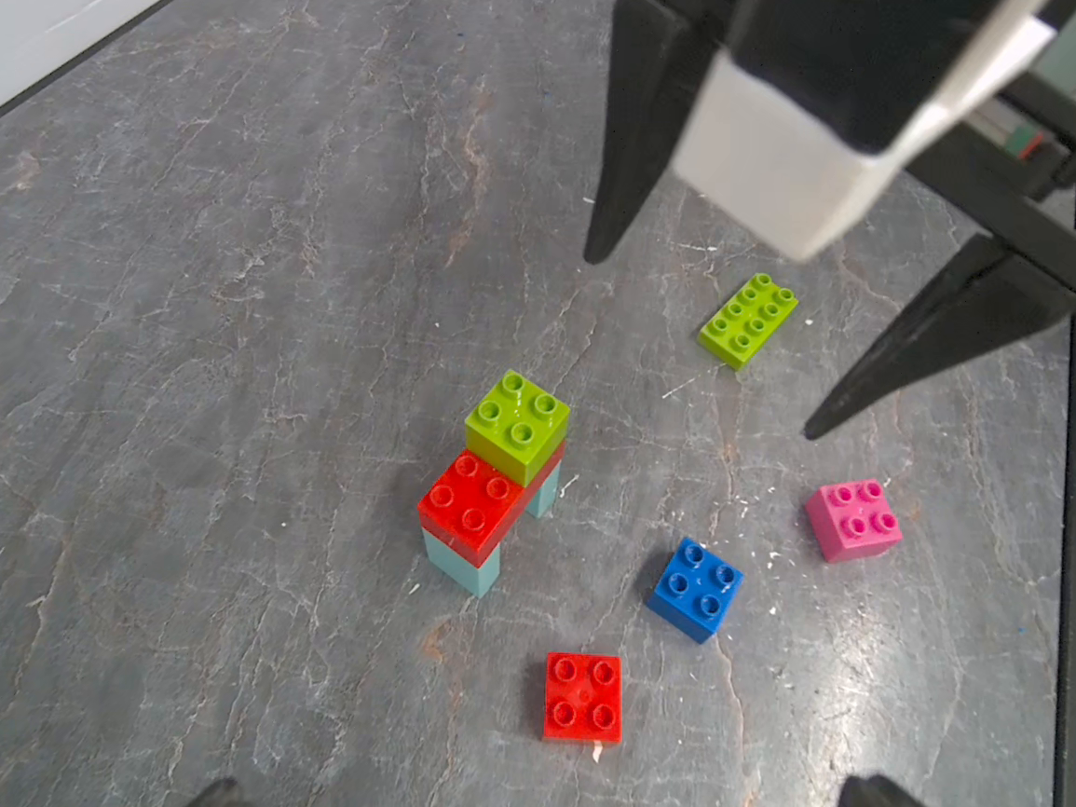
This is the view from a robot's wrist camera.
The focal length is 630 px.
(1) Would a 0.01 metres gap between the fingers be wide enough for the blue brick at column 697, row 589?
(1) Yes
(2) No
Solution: 2
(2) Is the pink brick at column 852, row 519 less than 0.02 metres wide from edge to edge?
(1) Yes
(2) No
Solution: 2
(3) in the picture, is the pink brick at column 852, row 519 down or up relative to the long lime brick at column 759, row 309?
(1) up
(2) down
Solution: 2
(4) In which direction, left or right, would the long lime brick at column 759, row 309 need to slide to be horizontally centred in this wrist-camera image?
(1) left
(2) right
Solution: 1
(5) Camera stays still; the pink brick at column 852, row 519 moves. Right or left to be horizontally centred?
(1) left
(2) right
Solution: 1
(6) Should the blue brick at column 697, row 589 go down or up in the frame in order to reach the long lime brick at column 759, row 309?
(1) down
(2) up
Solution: 2
